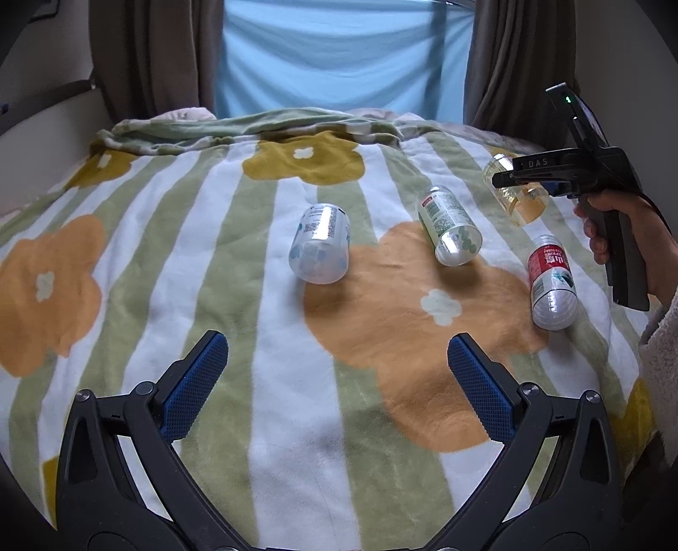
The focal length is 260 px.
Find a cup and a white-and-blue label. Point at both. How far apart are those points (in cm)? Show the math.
Cup: pixel (518, 199), depth ≈ 24.0 cm
White-and-blue label: pixel (323, 224), depth ≈ 26.9 cm
Difference in the image plane ≈ 22.3 cm
Depth difference = 26.9 - 24.0 = 2.9 cm
Straight-line distance = √(difference in the image plane² + depth difference²) = √(22.3² + 2.9²) = 22.5 cm
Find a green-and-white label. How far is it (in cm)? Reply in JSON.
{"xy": [443, 211], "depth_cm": 29.7}
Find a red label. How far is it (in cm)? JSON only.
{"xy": [551, 281], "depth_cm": 21.4}
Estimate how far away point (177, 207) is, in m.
0.358
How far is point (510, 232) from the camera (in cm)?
36.3
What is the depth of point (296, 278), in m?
0.282
